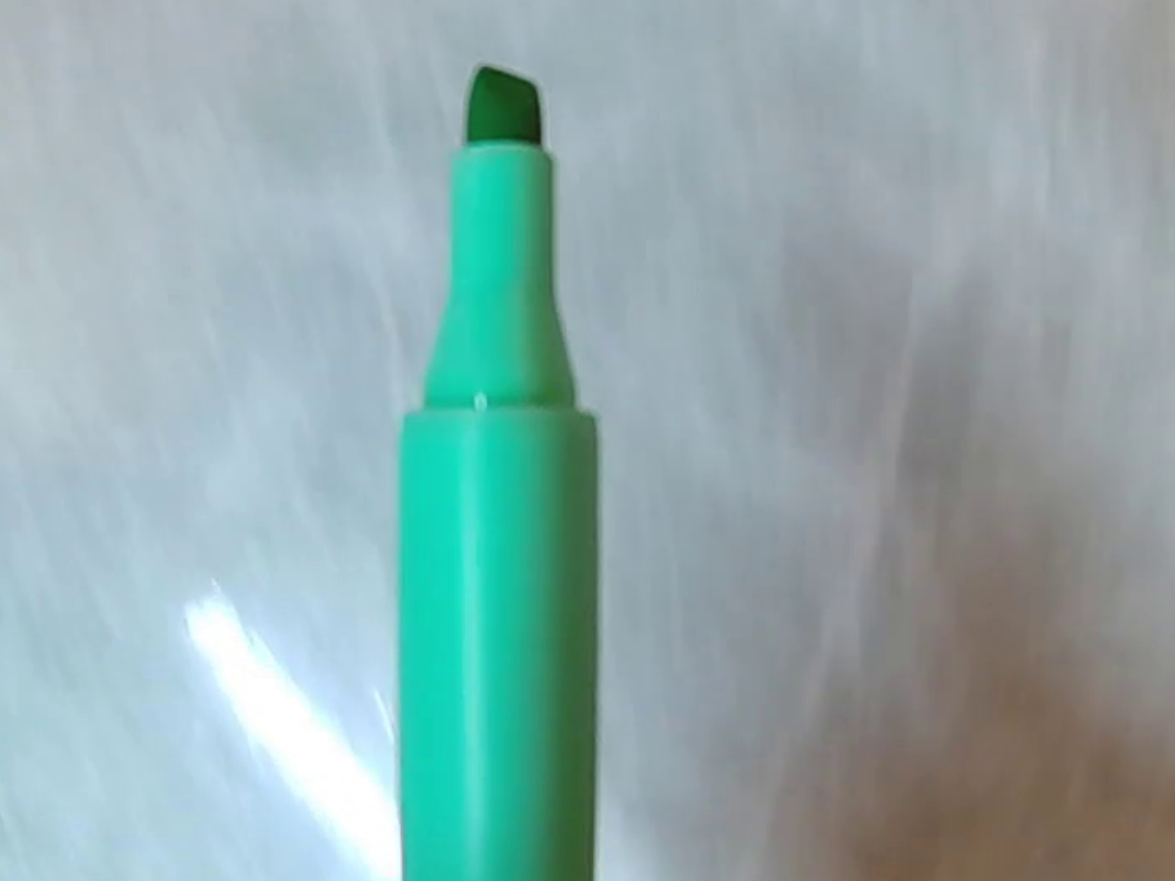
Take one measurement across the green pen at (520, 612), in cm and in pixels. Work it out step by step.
Real size ≈ 1.4 cm
Edges: (399, 612), (595, 613)
Size in pixels = √((595 − 399)² + (613 − 612)²) = 196 px
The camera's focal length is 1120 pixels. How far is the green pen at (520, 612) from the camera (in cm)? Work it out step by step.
Distance = focal length × real size ÷ size in pixels = 1120 × 1.4 ÷ 196 = 8.0 cm
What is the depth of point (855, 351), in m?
0.150
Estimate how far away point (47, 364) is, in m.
0.195
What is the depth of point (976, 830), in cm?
13.0
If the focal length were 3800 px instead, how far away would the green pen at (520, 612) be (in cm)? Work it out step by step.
Distance = focal length × real size ÷ size in pixels = 3800 × 1.4 ÷ 196 = 27.1 cm
